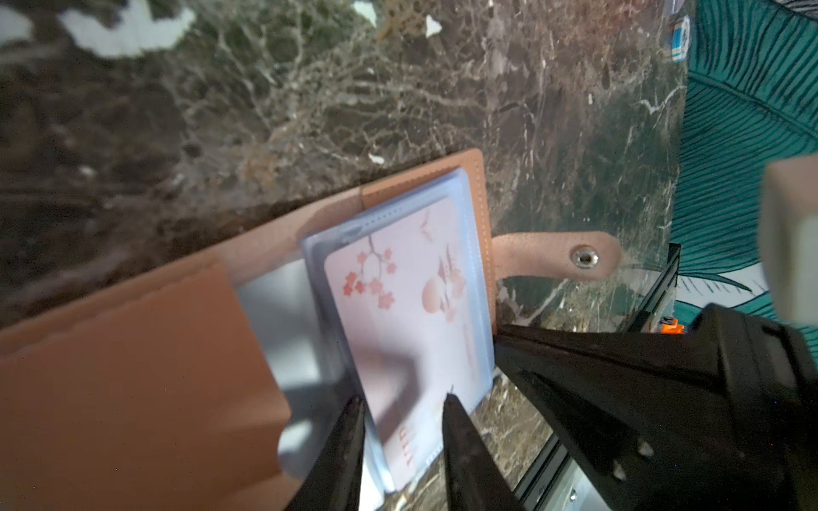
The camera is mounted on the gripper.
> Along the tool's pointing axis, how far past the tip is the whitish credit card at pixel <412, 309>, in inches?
0.7 in.
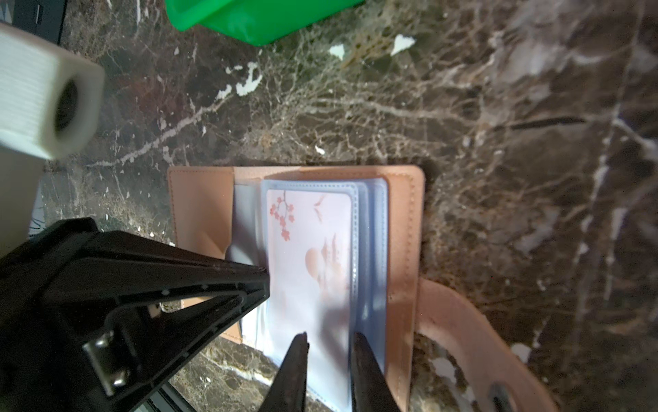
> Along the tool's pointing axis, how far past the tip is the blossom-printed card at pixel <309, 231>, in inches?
1.0 in.
